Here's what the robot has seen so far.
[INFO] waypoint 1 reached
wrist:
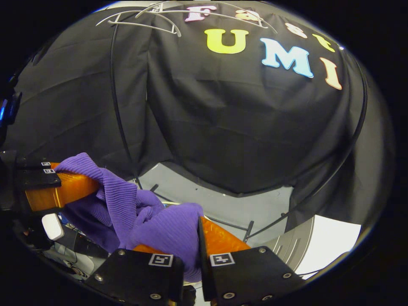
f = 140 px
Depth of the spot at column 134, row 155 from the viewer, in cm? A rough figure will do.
101 cm from the camera.
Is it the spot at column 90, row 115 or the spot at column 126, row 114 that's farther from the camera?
The farther one is the spot at column 126, row 114.
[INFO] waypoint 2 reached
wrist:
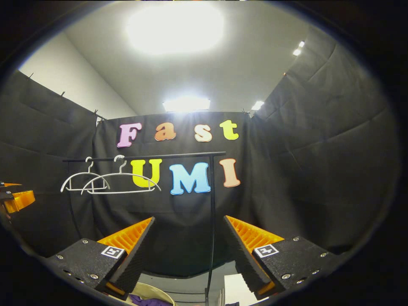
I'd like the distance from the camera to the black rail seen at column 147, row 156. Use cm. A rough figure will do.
Its depth is about 55 cm.
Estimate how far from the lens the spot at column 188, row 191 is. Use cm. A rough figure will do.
The camera is 110 cm from the spot at column 188, row 191.
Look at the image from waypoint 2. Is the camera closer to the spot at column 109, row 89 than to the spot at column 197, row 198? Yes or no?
no
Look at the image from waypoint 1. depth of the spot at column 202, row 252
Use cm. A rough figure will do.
Maybe 8 cm.
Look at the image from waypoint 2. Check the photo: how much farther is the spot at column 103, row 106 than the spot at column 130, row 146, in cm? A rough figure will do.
The spot at column 103, row 106 is farther by 76 cm.
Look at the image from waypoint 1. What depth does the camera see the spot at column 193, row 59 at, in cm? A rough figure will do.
That's 70 cm.
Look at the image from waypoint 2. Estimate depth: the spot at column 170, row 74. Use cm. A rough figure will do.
Estimated at 203 cm.
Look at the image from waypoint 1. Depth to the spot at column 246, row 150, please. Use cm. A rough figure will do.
It's 92 cm away.
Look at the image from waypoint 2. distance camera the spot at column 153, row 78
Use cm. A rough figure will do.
Roughly 206 cm.
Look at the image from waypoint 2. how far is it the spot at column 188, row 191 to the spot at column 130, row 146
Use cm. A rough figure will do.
My estimate is 77 cm.
